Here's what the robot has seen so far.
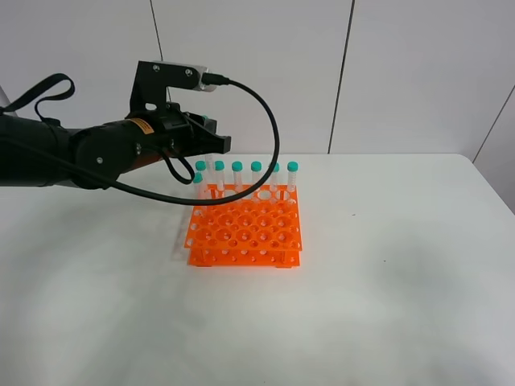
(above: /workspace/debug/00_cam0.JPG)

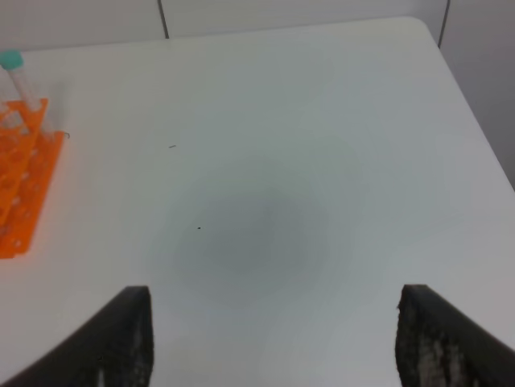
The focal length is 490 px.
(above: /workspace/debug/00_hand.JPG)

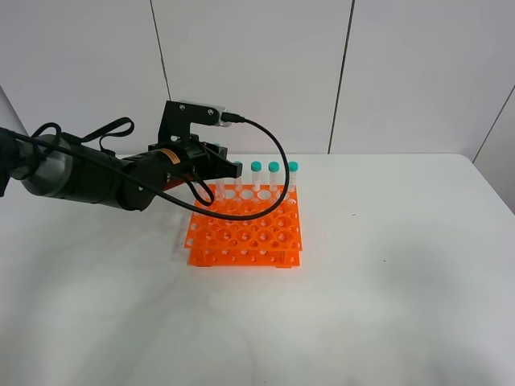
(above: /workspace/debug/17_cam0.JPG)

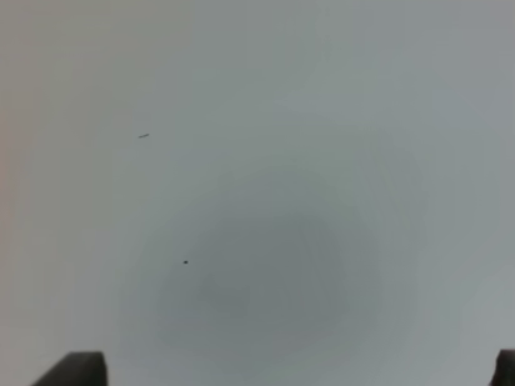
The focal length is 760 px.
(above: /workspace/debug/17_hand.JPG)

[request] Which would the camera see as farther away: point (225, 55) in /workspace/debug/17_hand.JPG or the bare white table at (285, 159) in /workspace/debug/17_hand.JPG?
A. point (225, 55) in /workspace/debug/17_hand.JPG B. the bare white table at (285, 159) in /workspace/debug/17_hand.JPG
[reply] A
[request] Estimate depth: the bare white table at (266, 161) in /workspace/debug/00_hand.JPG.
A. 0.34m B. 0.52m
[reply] B
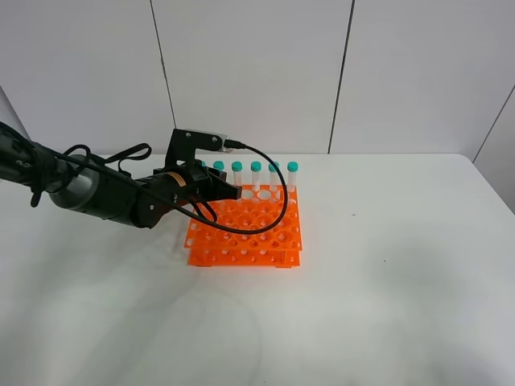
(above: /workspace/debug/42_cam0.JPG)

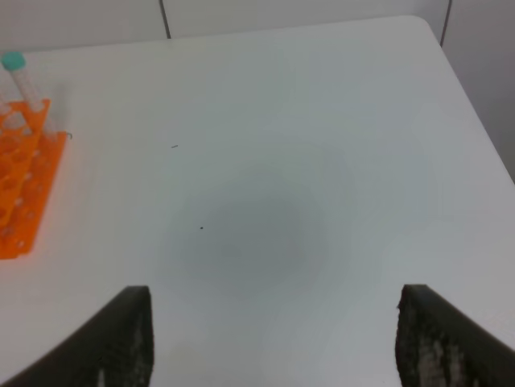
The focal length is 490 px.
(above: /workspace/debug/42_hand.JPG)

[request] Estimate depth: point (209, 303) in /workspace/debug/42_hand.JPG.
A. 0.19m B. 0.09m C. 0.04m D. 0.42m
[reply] D
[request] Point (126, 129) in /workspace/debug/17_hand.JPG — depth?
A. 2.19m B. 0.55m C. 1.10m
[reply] B
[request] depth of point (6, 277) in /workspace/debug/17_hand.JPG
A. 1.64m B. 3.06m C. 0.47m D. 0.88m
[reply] C
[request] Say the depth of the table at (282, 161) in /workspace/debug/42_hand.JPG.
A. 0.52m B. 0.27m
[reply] A
